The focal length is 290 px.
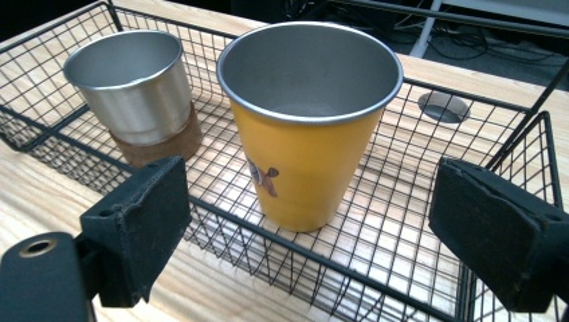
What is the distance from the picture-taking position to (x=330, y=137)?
0.118 m

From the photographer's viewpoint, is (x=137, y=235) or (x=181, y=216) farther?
(x=181, y=216)

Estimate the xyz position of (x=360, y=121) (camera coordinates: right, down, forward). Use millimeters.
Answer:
(30, -16, 116)

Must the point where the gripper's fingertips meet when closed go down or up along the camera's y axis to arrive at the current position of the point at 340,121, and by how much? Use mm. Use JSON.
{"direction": "up", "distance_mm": 21}

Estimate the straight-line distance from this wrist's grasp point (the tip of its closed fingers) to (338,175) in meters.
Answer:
0.040

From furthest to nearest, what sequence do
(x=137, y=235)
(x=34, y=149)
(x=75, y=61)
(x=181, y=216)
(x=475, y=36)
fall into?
(x=475, y=36) → (x=34, y=149) → (x=75, y=61) → (x=181, y=216) → (x=137, y=235)

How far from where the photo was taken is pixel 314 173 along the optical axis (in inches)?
5.48

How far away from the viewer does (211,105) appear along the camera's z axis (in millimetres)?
298

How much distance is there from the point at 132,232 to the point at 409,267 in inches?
7.01

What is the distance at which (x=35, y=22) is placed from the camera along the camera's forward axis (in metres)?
0.825

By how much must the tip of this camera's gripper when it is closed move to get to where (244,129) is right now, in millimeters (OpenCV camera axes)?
(-27, -21, 22)

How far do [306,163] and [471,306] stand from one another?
0.136 meters

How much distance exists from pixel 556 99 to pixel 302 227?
1.000 ft

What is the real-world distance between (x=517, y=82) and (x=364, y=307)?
31.2 centimetres

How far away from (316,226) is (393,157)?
0.330 feet

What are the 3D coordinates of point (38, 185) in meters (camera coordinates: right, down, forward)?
(-0.201, 0.021, 0.236)

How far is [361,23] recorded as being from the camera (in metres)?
1.775

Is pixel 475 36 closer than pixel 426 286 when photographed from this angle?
No

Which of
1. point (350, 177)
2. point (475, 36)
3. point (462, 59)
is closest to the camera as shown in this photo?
point (350, 177)

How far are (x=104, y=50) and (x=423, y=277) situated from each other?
0.914 ft

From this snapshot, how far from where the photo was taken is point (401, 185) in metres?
0.230

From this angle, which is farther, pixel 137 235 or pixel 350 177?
pixel 350 177

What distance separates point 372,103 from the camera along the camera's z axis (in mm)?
162

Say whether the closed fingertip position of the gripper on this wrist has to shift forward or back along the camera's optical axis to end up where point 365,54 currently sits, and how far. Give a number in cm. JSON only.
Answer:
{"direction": "forward", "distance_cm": 4.7}

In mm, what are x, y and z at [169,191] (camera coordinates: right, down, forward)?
(-31, 8, 79)

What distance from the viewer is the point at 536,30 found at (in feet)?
0.500

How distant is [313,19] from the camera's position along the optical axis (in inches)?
66.88
